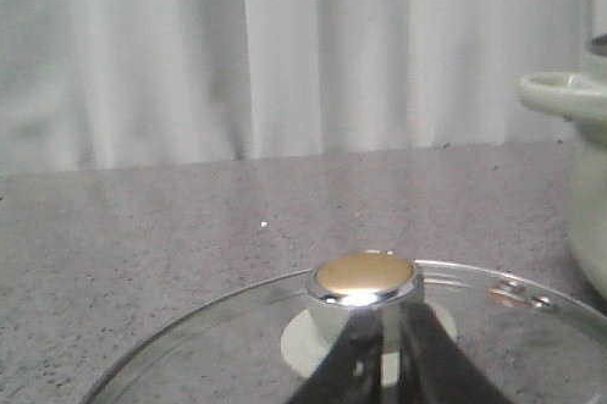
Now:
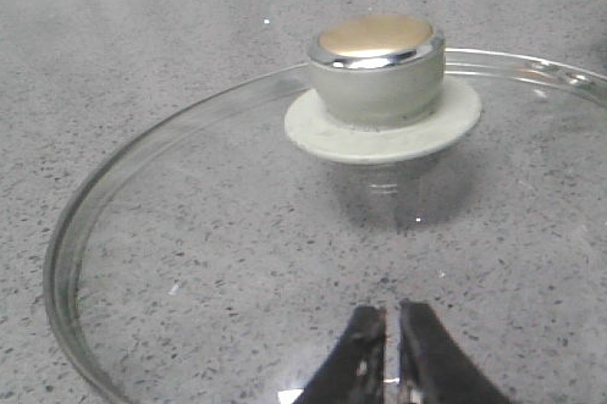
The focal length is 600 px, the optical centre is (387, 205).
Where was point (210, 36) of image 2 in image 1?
[211, 236]
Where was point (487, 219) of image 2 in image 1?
out of view
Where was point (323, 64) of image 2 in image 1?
[317, 298]
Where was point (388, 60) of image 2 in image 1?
[375, 298]
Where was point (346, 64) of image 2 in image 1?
[338, 300]
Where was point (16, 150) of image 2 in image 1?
[20, 353]
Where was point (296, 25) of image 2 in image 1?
[290, 227]
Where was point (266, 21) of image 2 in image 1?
[263, 223]
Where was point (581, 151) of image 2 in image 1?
[550, 368]
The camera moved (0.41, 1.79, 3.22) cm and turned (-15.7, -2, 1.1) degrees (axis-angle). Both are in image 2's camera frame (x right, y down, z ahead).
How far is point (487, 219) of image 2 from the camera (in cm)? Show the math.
In image 1: out of view, so can't triangulate
Depth by eye ≈ 21.9 cm
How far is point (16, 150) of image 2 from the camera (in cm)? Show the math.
In image 1: (20, 353)
Lens distortion: small
Without the rotation = (20, 353) rotated by (15.7, 2, -1.1) degrees = (60, 191)
Disparity in x = 60 - 16 = 44 px
Pixels from centre = 60 - 387 = -327 px
Depth = (focal length × move right - pixels from centre × move ahead) / disparity = (600 × 0.41 - (-327) × 3.22) / 44 = (246 - (-1052.94)) / 44 = 1298.94 / 44 = 29.5 cm
